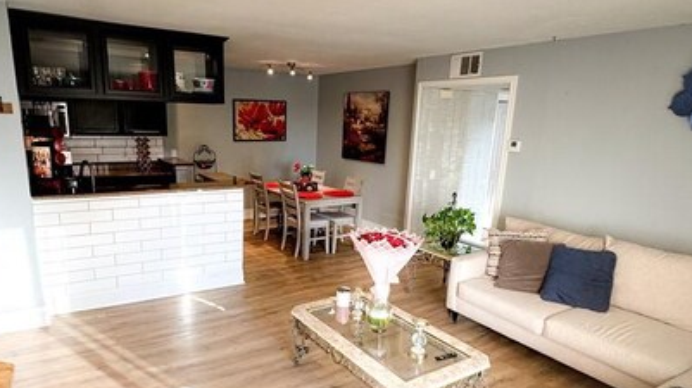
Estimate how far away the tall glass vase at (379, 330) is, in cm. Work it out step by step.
Edges: (382, 299), (375, 355)
Physical size: about 34.0 cm
Apparent size = sqrt((382 - 375)^2 + (355 - 299)^2) = 56 px
Focal length: about 420 px
Depth = focal length * physical size / apparent size = 420 * 34.0 / 56 = 255.0 cm
